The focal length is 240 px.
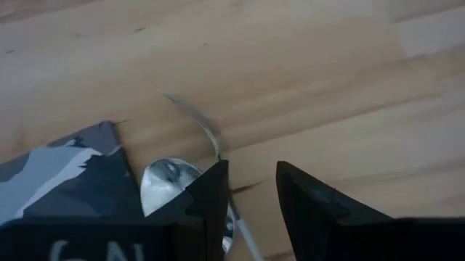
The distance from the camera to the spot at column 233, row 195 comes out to 0.125 m.
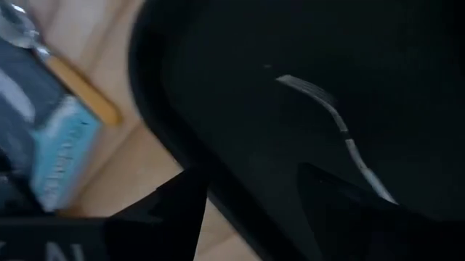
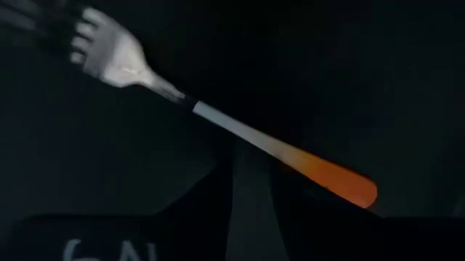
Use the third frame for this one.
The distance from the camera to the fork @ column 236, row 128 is 0.106 m.
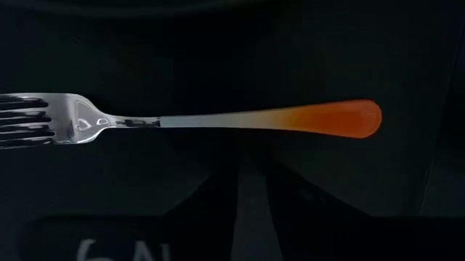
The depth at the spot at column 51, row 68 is 0.090 m.
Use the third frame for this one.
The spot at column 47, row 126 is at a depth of 0.103 m.
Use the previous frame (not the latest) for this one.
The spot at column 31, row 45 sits 0.090 m from the camera.
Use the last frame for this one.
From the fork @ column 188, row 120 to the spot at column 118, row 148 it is 0.035 m.
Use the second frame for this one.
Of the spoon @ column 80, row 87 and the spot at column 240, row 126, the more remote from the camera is the spoon @ column 80, row 87.
